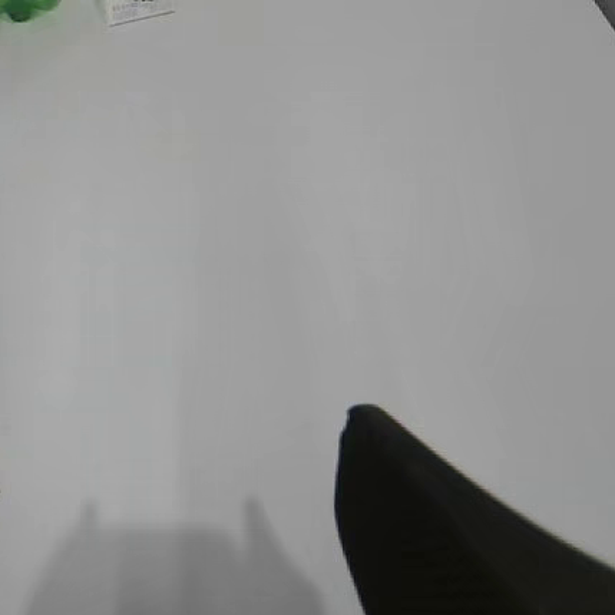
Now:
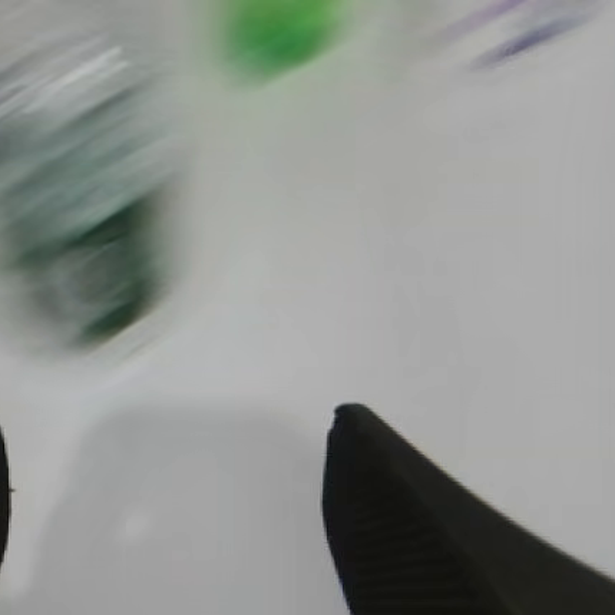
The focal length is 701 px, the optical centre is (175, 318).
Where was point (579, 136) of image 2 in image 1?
[194, 45]
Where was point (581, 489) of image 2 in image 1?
[165, 178]
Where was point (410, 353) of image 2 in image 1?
[98, 138]
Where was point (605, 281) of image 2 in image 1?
[194, 103]
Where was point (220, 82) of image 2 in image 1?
[14, 35]
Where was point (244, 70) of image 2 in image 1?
[28, 29]
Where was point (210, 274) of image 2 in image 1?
[3, 117]
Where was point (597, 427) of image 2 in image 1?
[177, 156]
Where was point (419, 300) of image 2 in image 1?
[105, 118]
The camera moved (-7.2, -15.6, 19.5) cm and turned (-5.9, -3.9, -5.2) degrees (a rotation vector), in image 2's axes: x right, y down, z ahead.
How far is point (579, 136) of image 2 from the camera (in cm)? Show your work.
Match in image 1: (194, 45)
Lens distortion: small
With the camera's turn undone = (194, 45) rotated by (5.9, 3.9, 5.2) degrees = (273, -38)
Disparity in x = 273 - 579 = -306 px
Pixels from centre = 273 - 175 = 98 px
Depth = (focal length * move right - pixels from centre * move ahead) / disparity = (701 * (-7.2) - 98 * 19.5) / (-306) = (-5047.2 - 1911) / (-306) = -6958.2 / (-306) = 22.7 cm
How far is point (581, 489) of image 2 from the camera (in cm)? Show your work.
Match in image 1: (165, 178)
Lens distortion: small
With the camera's turn undone = (165, 178) rotated by (5.9, 3.9, 5.2) degrees = (230, 103)
Disparity in y = 103 - 489 = -386 px
Pixels from centre = 103 - 318 = -215 px
Depth = (focal length * move down - pixels from centre * move ahead) / disparity = (701 * (-15.6) - (-215) * 19.5) / (-386) = (-10935.6 - (-4192.5)) / (-386) = -6743.1 / (-386) = 17.5 cm
